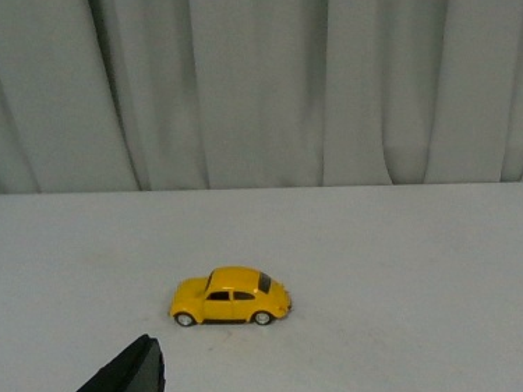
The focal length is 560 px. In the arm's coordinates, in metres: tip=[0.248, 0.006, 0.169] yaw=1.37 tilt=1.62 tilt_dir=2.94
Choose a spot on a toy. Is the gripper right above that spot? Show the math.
Toy: at (237, 292)
Spot straight below the gripper: below the image
Offset right in the image ≈ -0.079 m
Offset up in the image ≈ 0.294 m
Image right, in the arm's axes = (cos(yaw), sin(yaw)) = (cos(1.37), sin(1.37)) = (0.199, 0.980)
Image up, in the arm's axes = (-sin(yaw), cos(yaw)) = (-0.980, 0.199)
Move = offset right × image right + offset up × image up = -0.079 × (0.199, 0.980) + 0.294 × (-0.980, 0.199) = (-0.304, -0.019) m
Target = tip + move = (0.248, 0.006) + (-0.304, -0.019) = (-0.056, -0.013) m
Length of the move = √((-0.304)² + (-0.019)²) = 0.305 m
Lined up (within 0.02 m)? 0.305 ≥ 0.02, so no
